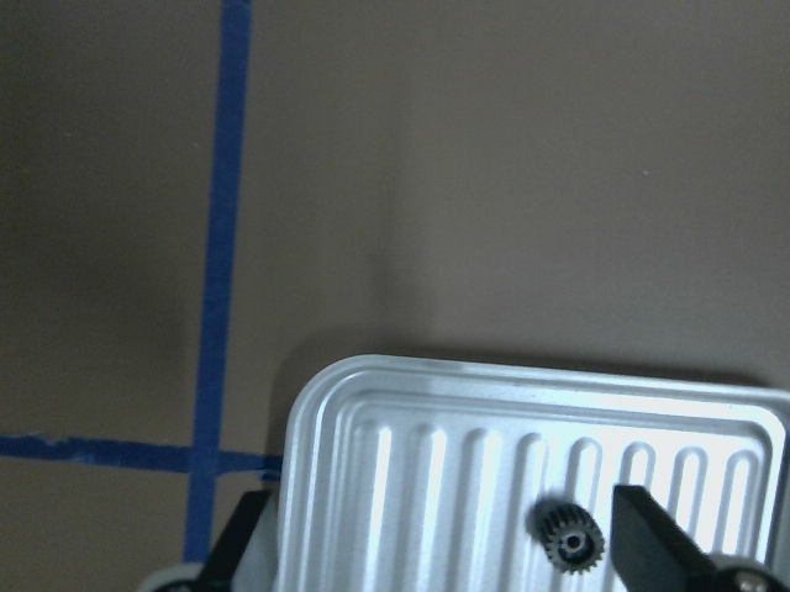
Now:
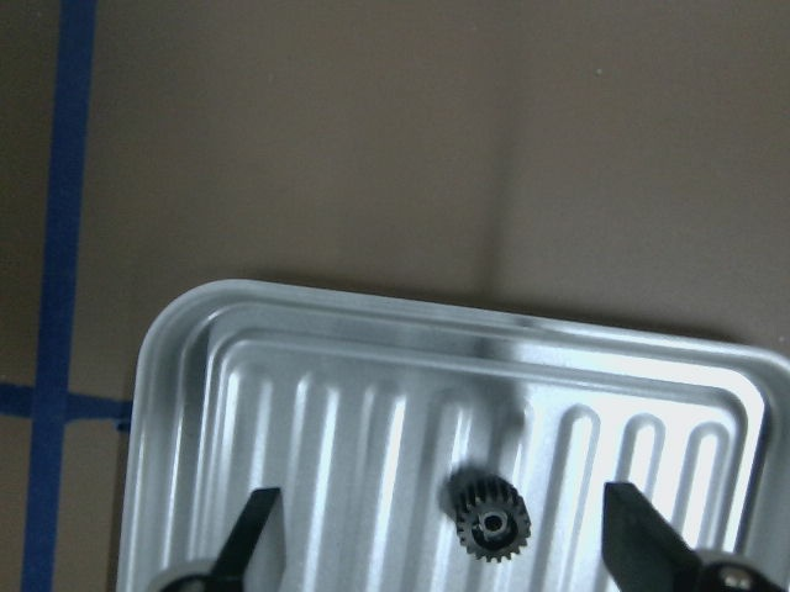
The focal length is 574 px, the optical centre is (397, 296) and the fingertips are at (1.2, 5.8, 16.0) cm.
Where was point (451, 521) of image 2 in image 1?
[537, 542]
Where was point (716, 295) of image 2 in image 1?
[742, 346]
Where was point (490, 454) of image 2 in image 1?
[567, 485]
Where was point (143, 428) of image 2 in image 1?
[290, 477]
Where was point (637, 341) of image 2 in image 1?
[683, 388]
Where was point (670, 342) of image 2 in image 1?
[706, 387]
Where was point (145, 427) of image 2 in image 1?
[290, 476]
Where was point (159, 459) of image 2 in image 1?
[299, 502]
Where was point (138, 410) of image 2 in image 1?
[286, 462]
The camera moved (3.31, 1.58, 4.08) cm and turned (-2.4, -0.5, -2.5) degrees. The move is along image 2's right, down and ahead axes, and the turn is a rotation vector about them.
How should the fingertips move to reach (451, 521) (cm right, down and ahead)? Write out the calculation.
In image 1: (537, 542)
Lens distortion: small
Without the rotation = (537, 542) rotated by (2.4, 0.5, 2.5) degrees = (530, 520)
Shift in x = 530 - 451 = 79 px
Pixels from centre = 530 - 397 = 133 px
Depth = (focal length * move right - pixels from centre * move ahead) / shift = (574 * 3.31 - 133 * 4.08) / 79 = (1899.94 - 542.64) / 79 = 1357.3 / 79 = 17.2 cm
Right of the camera = (x - centre x) * depth / focal length = (451 - 397) * 17.2 / 574 = 1.6 cm
Down from the camera = (y - centre y) * depth / focal length = (521 - 296) * 17.2 / 574 = 6.7 cm
Offset = (right, down, depth) - fingertips = (1.6, 6.7, 17.2) - (1.2, 5.8, 16.0) = (0.4, 0.9, 1.2) cm
Between the fingers? maybe
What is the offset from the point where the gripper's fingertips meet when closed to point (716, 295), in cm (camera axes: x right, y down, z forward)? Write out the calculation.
In image 1: (742, 346)
Lens distortion: small
Without the rotation = (742, 346) rotated by (2.4, 0.5, 2.5) degrees = (746, 337)
Shift in y = 337 - 295 = 42 px
Pixels from centre = 337 - 296 = 41 px
Depth = (focal length * move down - pixels from centre * move ahead) / shift = (574 * 1.58 - 41 * 4.08) / 42 = (906.92 - 167.28) / 42 = 739.64 / 42 = 17.6 cm
Right of the camera = (x - centre x) * depth / focal length = (716 - 397) * 17.6 / 574 = 9.8 cm
Down from the camera = (y - centre y) * depth / focal length = (295 - 296) * 17.6 / 574 = 0.0 cm
Offset = (right, down, depth) - fingertips = (9.8, 0.0, 17.6) - (1.2, 5.8, 16.0) = (8.6, -5.8, 1.6) cm
Between the fingers? no
